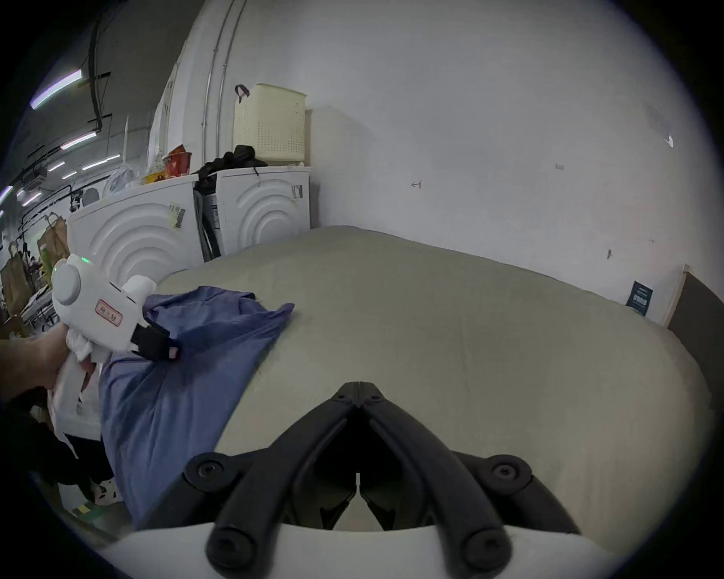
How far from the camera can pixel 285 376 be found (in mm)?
266

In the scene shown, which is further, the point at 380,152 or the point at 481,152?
the point at 380,152

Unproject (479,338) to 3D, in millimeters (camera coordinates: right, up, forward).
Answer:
(209, -86, 338)

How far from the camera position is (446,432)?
192mm

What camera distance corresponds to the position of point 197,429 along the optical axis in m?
0.170

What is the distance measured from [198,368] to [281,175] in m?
0.985

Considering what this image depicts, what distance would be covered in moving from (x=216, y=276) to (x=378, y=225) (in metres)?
0.831

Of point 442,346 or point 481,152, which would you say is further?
point 481,152

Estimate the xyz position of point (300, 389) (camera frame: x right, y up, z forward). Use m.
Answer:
(-0.079, -0.127, 0.248)

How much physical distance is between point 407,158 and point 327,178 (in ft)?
1.685

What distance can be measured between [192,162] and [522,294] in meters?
2.048

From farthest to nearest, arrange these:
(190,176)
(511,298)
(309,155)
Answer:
1. (309,155)
2. (190,176)
3. (511,298)

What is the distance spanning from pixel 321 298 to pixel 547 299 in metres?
0.644

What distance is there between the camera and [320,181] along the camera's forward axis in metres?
1.215

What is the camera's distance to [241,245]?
869 millimetres

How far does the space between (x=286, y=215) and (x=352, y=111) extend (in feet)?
2.300

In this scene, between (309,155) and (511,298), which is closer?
(511,298)

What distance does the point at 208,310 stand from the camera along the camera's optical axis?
1.245 feet

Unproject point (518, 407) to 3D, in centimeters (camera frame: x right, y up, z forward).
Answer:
(20.7, -15.5, 20.6)

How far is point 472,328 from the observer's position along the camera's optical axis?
366mm

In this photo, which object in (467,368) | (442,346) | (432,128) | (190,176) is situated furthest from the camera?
(432,128)

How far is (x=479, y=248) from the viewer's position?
0.865m

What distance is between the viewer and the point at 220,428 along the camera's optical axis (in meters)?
0.180
